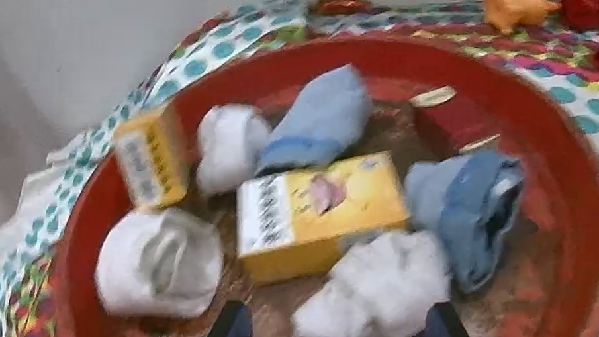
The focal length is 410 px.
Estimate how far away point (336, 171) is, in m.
0.227
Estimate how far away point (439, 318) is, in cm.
10.5
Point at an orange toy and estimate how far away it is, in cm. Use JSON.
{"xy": [507, 7], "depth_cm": 35.0}
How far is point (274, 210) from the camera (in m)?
0.214
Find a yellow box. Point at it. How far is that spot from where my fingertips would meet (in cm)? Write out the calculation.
Where the fingertips would meet: at (335, 305), depth ≈ 13.1 cm
Yellow box: at (298, 219), depth ≈ 20.8 cm
Ahead = object depth − fingertip depth = 20.8 − 13.1 = 7.7 cm
Right of the fingertips ≈ -1.9 cm
Down from the fingertips ≈ -2.5 cm
Total distance = √(ahead² + right² + down²) = √(7.7² + (-1.9)² + (-2.5)²) = 8.3 cm
